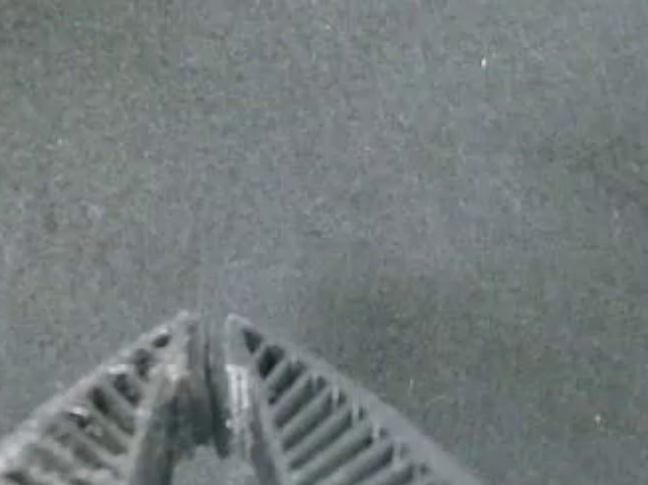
**Question:** what depth is the surface at (591, 460) at
Use centimetres.
**Answer:** 18.1

**Question:** the surface at (597, 22) vs the surface at (82, 123), which is further away
**Answer:** surface at (597, 22)

**Question:** distance camera the surface at (294, 175)
Use centimetres.
**Answer:** 18.6

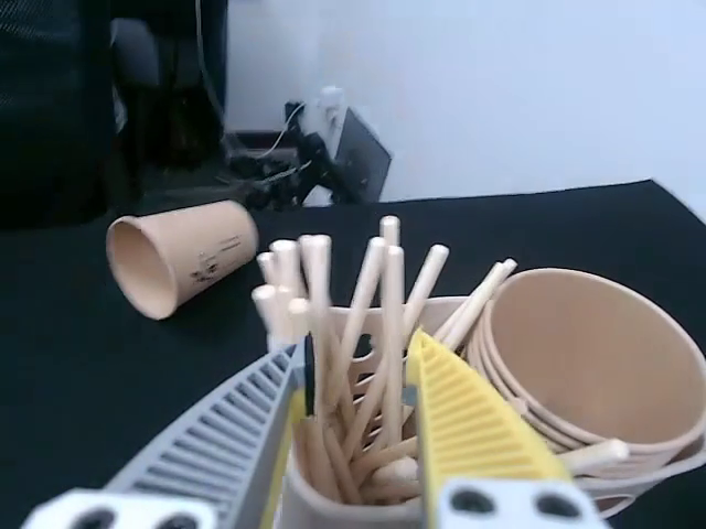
**Question:** what depth is the surface at (28, 179) at
Use centimetres.
**Answer:** 67.5

**Question:** the surface at (382, 132) vs the surface at (446, 20), which is further away
**Answer:** surface at (382, 132)

**Question:** distance camera the surface at (86, 106)
Use centimetres.
**Answer:** 65.9

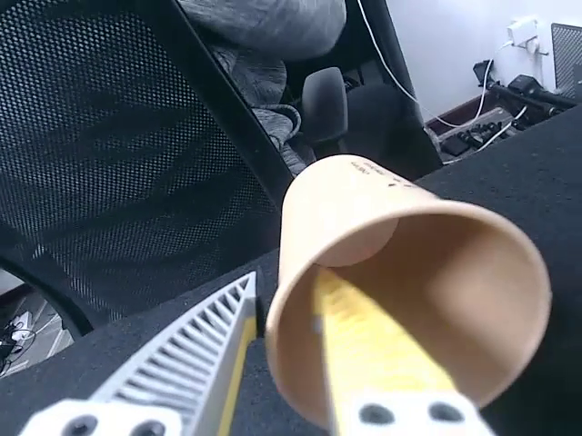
**Question:** what depth is the surface at (520, 18) at
Use centimetres.
**Answer:** 115.9

**Question:** the surface at (30, 402) vs the surface at (416, 35), which is further away
**Answer:** surface at (416, 35)

**Question:** distance camera the surface at (159, 395)
Use centimetres.
**Answer:** 8.2

